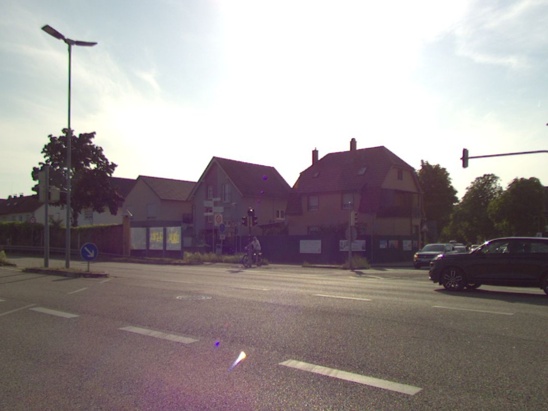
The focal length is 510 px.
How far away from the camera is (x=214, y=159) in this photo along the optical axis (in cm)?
5860

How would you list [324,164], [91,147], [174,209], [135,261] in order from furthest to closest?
[174,209]
[324,164]
[91,147]
[135,261]

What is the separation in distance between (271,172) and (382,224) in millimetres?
23721

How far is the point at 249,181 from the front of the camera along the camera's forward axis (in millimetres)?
59356

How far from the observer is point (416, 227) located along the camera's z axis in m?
47.0

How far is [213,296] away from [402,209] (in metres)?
36.7

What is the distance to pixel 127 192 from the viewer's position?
2724 inches

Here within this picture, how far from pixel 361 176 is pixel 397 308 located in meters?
40.0

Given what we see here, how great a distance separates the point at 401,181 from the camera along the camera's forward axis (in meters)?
50.1

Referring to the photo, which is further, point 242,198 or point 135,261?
point 242,198

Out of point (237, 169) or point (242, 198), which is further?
point (237, 169)

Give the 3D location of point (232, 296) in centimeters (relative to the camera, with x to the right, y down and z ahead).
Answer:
(-91, 196, 1115)

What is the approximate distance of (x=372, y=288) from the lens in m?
15.2

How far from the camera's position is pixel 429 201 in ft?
197

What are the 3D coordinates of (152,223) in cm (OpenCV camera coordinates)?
(-1597, 232, 6582)

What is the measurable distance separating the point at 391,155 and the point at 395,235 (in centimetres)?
909

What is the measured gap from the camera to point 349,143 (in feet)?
170

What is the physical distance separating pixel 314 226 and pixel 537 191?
1566 inches

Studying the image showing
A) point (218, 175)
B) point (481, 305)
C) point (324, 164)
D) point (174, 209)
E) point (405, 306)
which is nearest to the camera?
point (405, 306)

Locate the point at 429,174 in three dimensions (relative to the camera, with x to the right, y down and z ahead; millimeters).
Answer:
(17884, -3434, 59854)

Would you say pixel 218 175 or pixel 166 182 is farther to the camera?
pixel 166 182

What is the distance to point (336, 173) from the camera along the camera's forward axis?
51.1 m

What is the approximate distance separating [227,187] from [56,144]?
19.1m
